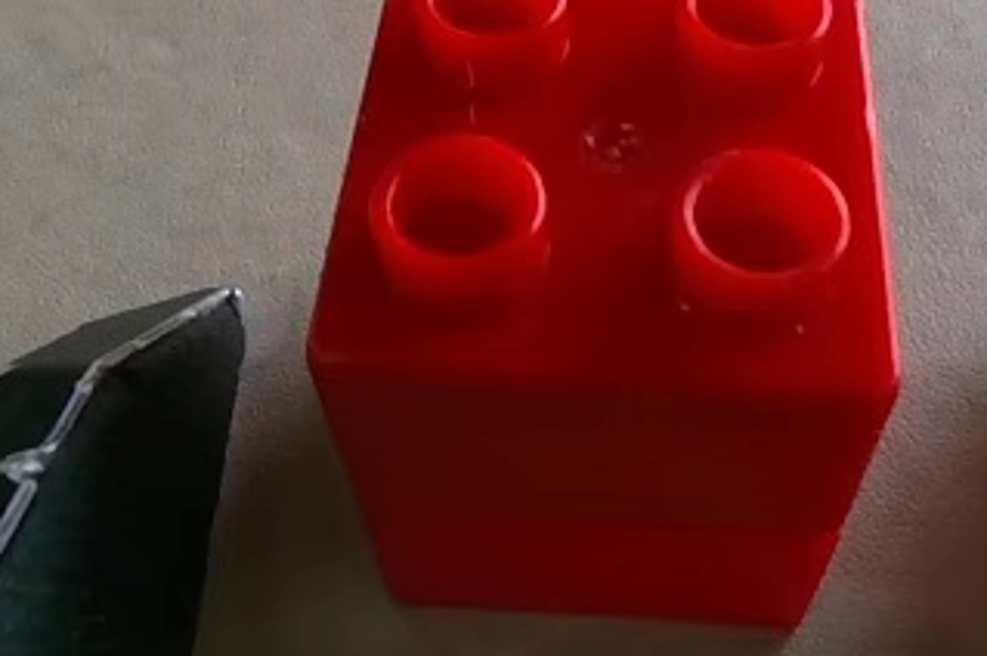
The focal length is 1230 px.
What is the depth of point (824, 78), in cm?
8.2
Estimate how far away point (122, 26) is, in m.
0.132
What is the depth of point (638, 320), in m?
0.071
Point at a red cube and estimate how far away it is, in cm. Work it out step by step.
Pixel: (607, 332)
Endpoints: (324, 260), (892, 298)
Apparent span = √((892 - 324)² + (298 - 260)²) = 569 px
True span ≈ 3.4 cm
Distance from the camera = focal length · true span / apparent span = 1230 · 3.4 / 569 = 7.3 cm
